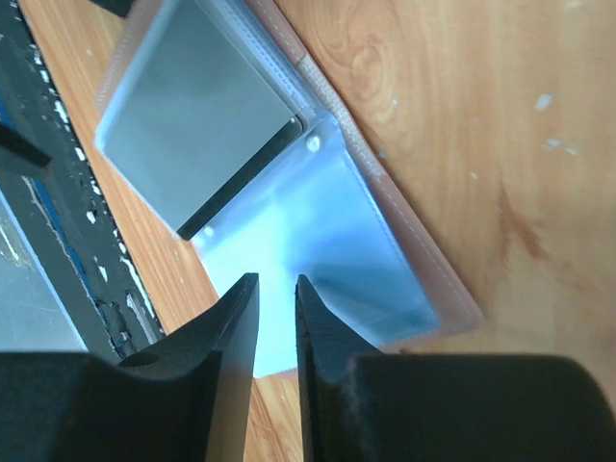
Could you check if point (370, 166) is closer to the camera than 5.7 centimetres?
No

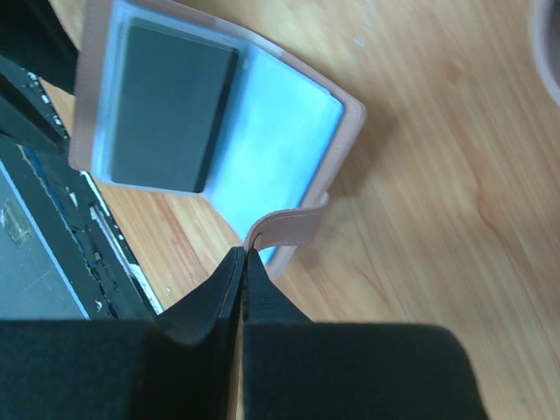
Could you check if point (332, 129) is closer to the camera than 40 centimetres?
Yes

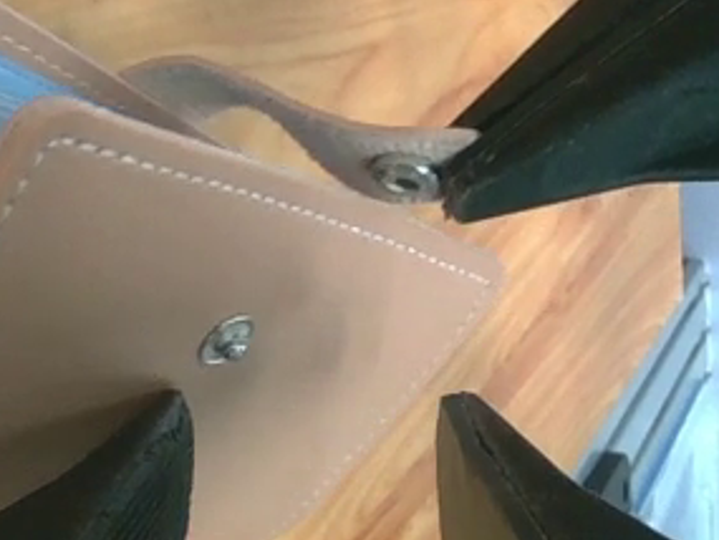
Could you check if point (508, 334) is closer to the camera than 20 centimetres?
No

